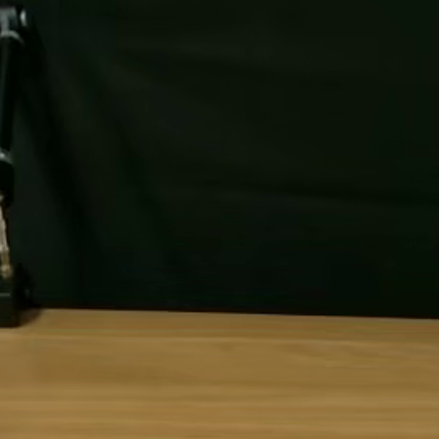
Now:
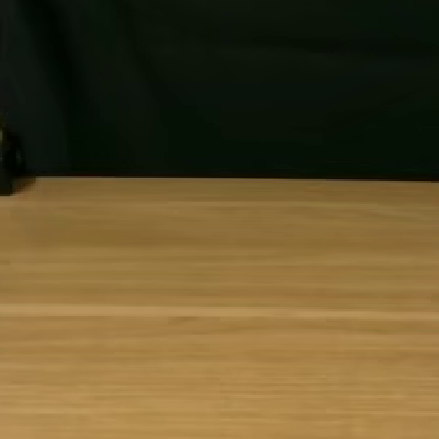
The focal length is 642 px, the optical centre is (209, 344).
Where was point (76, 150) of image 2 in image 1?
[81, 282]
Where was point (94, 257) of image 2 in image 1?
[96, 395]
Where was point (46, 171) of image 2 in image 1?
[53, 303]
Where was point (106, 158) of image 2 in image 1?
[109, 290]
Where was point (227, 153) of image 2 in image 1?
[225, 288]
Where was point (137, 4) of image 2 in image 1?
[143, 155]
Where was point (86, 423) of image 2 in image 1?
out of view
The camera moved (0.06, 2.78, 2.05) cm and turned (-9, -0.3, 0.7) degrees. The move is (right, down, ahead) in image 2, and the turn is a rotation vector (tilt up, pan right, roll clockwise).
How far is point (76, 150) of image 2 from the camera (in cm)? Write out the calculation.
In image 1: (81, 282)
Lens distortion: small
With the camera's turn undone = (81, 282) rotated by (9, 0.3, -0.7) degrees = (80, 180)
Shift in y = 180 - 150 = 30 px
Pixels from centre = 180 - 344 = -164 px
Depth = (focal length * move down - pixels from centre * move ahead) / shift = (642 * 2.78 - (-164) * 2.05) / 30 = (1784.76 - (-336.2)) / 30 = 2120.96 / 30 = 70.7 cm
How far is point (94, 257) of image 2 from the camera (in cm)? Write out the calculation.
In image 1: (96, 395)
Lens distortion: small
With the camera's turn undone = (96, 395) rotated by (9, 0.3, -0.7) degrees = (100, 295)
Shift in y = 295 - 257 = 38 px
Pixels from centre = 295 - 344 = -49 px
Depth = (focal length * move down - pixels from centre * move ahead) / shift = (642 * 2.78 - (-49) * 2.05) / 38 = (1784.76 - (-100.45)) / 38 = 1885.21 / 38 = 49.6 cm
